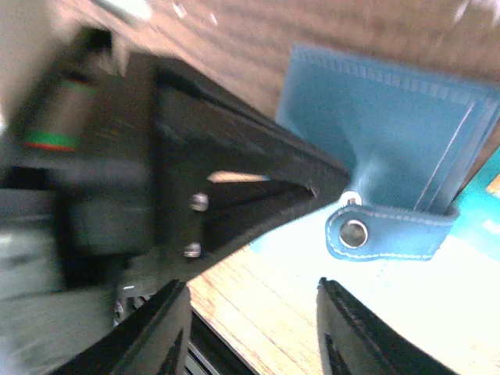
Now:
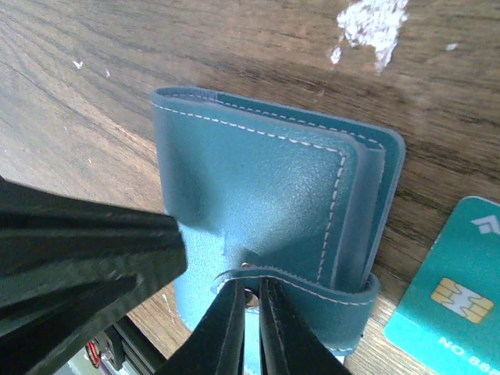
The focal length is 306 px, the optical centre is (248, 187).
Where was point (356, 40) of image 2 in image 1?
[481, 1]
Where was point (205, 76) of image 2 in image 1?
[329, 26]
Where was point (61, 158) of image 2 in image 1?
hidden
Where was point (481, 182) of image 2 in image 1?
out of view
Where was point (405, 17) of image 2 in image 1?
out of view
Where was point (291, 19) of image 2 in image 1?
out of view
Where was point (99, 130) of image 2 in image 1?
hidden
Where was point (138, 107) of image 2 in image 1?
[242, 51]
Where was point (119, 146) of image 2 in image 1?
hidden
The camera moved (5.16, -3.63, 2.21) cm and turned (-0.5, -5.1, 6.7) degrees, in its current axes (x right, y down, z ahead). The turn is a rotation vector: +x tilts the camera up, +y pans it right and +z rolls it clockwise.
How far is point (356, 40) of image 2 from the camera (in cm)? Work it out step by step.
In image 1: (481, 1)
Lens distortion: small
Without the rotation = (481, 1) rotated by (0.5, 5.1, -6.7) degrees = (503, -46)
Shift in x = 503 - 356 = 147 px
Pixels from centre = 503 - 248 = 255 px
Depth = (focal length × move right - pixels from centre × move ahead) / shift = (306 × 5.16 - 255 × 2.21) / 147 = (1578.96 - 563.55) / 147 = 1015.41 / 147 = 6.9 cm
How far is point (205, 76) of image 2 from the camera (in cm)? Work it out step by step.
In image 1: (329, 26)
Lens distortion: small
Without the rotation = (329, 26) rotated by (0.5, 5.1, -6.7) degrees = (339, 8)
Shift in x = 339 - 205 = 134 px
Pixels from centre = 339 - 248 = 91 px
Depth = (focal length × move right - pixels from centre × move ahead) / shift = (306 × 5.16 - 91 × 2.21) / 134 = (1578.96 - 201.11) / 134 = 1377.85 / 134 = 10.3 cm
